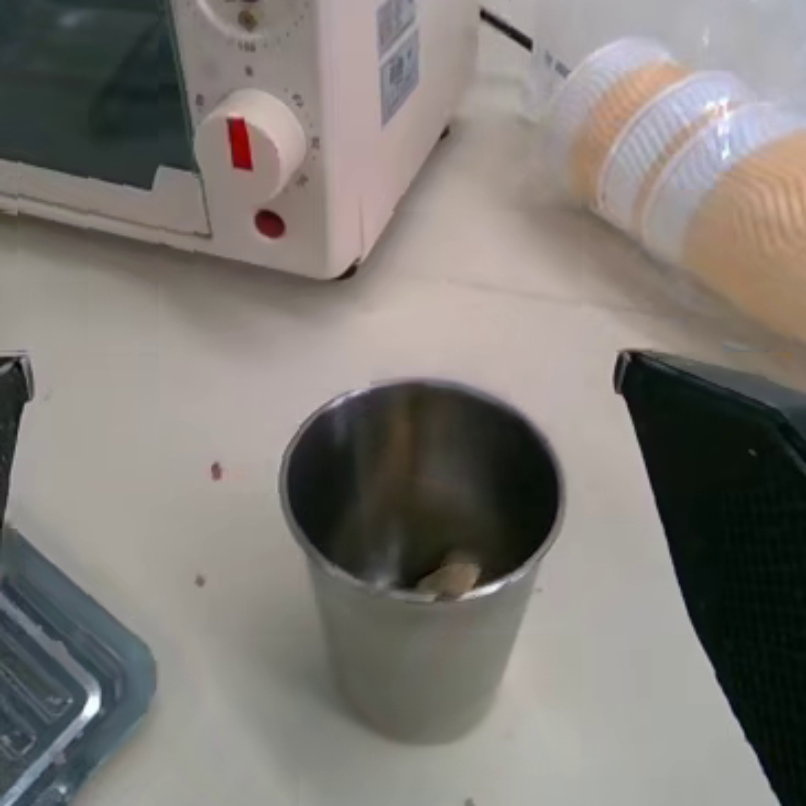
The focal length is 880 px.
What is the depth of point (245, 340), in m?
0.35
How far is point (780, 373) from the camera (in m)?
0.30
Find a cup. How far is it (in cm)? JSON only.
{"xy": [415, 481], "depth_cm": 22.8}
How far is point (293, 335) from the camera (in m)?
0.35
